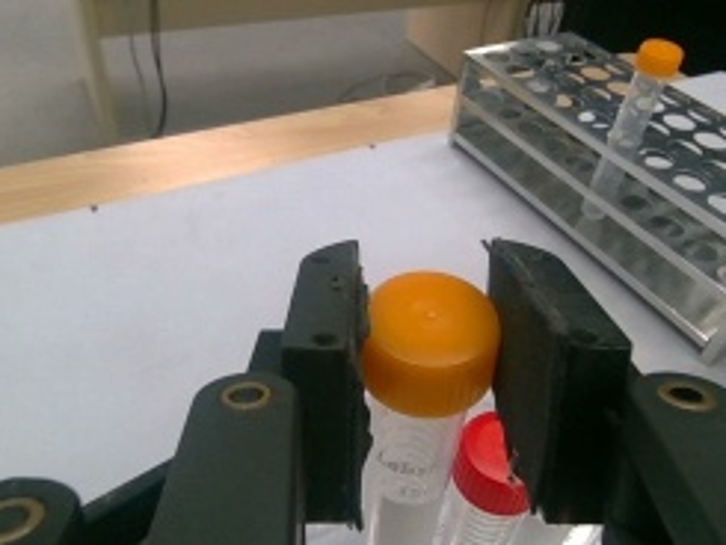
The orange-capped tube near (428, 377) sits 9.5 cm from the camera.
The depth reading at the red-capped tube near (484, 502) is 12.9 cm.
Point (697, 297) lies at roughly 33.4 cm from the camera.
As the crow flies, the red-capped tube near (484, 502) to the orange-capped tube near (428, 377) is 4.8 cm.
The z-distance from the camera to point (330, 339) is 8.1 cm.
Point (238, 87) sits 203.6 cm from the camera.
